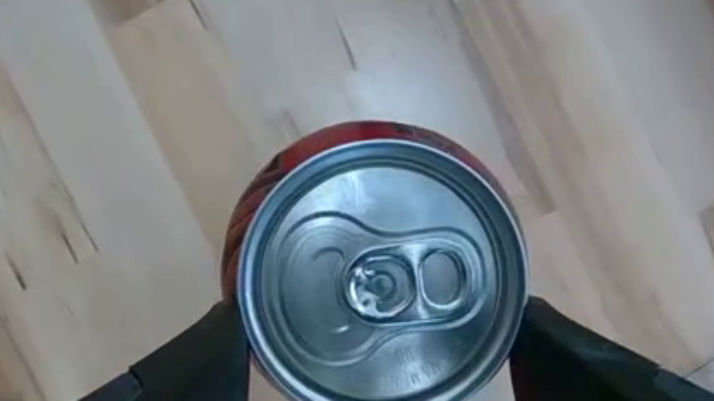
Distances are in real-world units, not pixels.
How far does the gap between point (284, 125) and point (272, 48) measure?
0.102ft

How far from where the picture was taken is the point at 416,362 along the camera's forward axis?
9.8cm

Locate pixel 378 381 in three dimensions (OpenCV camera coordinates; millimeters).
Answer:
(4, 32, 98)

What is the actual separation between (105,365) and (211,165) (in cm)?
9.7

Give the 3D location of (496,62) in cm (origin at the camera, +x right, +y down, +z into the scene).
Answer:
(5.4, -5.3, 22.3)

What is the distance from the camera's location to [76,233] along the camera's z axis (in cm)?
22.5

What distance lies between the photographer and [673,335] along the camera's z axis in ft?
0.733

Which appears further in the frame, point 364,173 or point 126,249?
point 126,249

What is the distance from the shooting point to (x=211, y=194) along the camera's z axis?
0.225 meters

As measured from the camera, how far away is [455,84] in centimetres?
22.4

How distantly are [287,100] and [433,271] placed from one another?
141 mm

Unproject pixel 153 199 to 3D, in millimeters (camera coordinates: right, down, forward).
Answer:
(-84, 0, 225)

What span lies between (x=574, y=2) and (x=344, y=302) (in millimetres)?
177

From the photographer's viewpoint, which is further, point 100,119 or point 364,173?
point 100,119

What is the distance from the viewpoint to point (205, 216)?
22.5 cm

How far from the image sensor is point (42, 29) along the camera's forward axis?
22.5cm

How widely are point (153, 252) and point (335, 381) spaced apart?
0.498 feet

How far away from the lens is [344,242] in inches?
3.95

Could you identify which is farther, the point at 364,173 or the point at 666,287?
the point at 666,287

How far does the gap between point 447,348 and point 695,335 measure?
0.566 ft

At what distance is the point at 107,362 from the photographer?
0.741 ft
